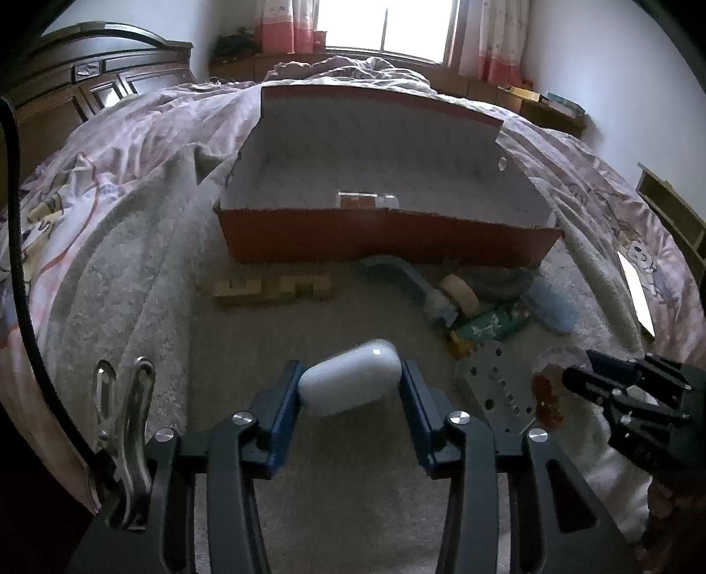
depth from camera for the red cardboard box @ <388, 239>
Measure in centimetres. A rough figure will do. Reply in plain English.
The distance between the lens and the red cardboard box @ <388, 239> is 18 centimetres.
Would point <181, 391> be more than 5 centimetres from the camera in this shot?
yep
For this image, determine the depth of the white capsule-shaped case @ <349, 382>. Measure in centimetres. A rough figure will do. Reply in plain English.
Measured from the camera, the white capsule-shaped case @ <349, 382> is 10 centimetres away.
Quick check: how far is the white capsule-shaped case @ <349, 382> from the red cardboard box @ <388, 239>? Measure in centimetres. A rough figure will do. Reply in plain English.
The distance from the white capsule-shaped case @ <349, 382> to the red cardboard box @ <388, 239> is 11 centimetres.
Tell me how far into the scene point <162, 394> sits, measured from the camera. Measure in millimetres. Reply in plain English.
The camera sees point <162, 394> at a depth of 107 millimetres.
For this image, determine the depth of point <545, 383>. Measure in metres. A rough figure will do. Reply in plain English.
Measured from the camera, point <545, 383> is 0.15 metres away.
